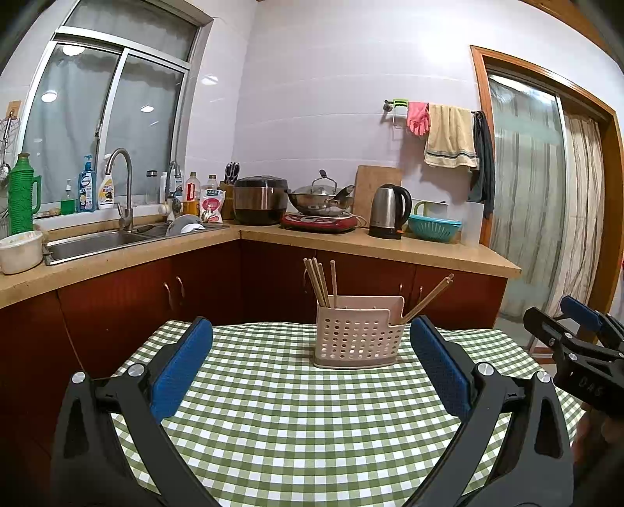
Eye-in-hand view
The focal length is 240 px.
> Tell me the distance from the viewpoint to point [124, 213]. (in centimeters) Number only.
83.4
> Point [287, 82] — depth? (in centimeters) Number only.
136.7
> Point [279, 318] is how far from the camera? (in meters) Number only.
1.018
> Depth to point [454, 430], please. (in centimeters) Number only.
26.6
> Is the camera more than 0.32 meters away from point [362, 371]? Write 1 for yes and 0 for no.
1
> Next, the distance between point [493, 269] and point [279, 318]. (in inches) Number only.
34.5
